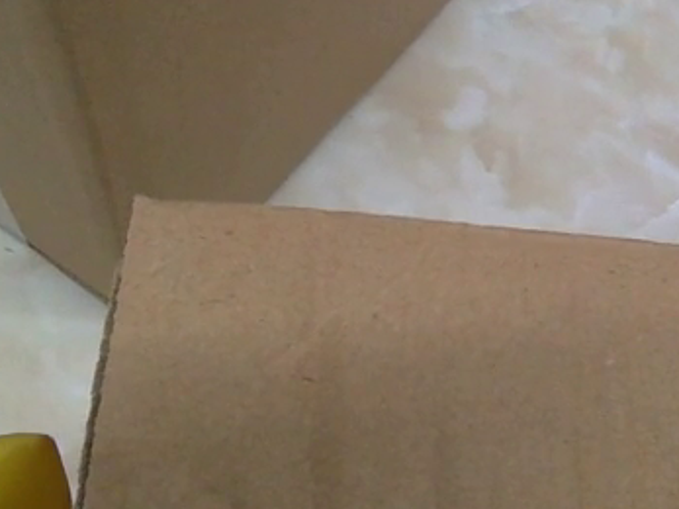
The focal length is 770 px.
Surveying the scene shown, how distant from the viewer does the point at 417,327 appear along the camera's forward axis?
9.0 cm

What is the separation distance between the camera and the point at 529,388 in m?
0.089

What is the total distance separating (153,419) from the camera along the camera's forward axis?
0.083 meters

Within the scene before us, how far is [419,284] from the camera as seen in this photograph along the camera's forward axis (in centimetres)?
9.2

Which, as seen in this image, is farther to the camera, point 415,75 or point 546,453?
point 415,75

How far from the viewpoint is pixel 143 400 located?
0.083 metres

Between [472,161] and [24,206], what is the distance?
0.161 meters

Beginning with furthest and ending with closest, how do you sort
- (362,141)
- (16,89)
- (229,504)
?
(362,141) > (16,89) > (229,504)

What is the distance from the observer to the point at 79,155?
17.0cm

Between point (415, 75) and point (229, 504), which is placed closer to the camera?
point (229, 504)

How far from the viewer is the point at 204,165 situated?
0.696 ft

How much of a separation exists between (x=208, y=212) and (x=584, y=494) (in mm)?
53

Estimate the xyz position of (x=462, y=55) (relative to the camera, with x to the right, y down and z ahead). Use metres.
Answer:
(0.053, -0.086, 0.325)

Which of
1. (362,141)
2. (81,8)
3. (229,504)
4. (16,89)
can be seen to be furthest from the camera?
(362,141)

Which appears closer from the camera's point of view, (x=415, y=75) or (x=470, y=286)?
(x=470, y=286)

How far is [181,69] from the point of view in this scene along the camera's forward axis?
0.170m

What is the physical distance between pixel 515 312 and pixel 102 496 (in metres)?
0.049

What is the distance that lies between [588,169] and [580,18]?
86 mm

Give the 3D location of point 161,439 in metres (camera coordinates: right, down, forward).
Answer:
(-0.018, 0.019, 0.083)

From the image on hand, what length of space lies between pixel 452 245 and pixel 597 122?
252 mm

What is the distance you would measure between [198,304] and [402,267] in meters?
0.024

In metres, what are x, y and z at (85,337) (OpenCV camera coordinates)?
(-0.078, 0.025, 0.251)

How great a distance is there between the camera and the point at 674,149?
1.051 ft
